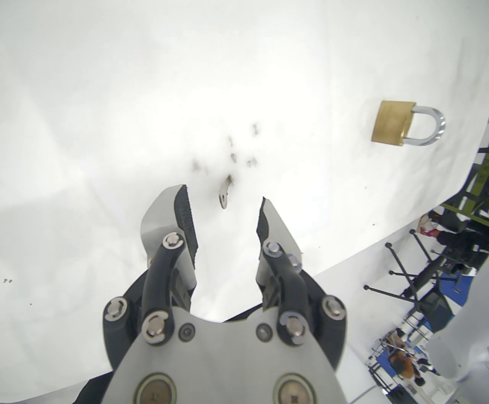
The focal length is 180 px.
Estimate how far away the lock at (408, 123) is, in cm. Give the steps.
Physical size ≈ 4.3 cm
Edges: (408, 144), (409, 101)
Size in pixels = √((409 - 408)² + (144 - 101)²) = 43 px
Distance = focal length · physical size / size in pixels = 180 · 4.3 / 43 = 18.0 cm
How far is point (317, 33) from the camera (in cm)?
13.4
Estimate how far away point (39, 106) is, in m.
0.09
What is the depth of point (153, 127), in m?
0.12
